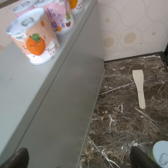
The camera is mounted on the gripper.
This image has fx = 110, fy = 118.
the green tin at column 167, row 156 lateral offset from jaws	260 millimetres to the right
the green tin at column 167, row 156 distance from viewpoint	305 millimetres
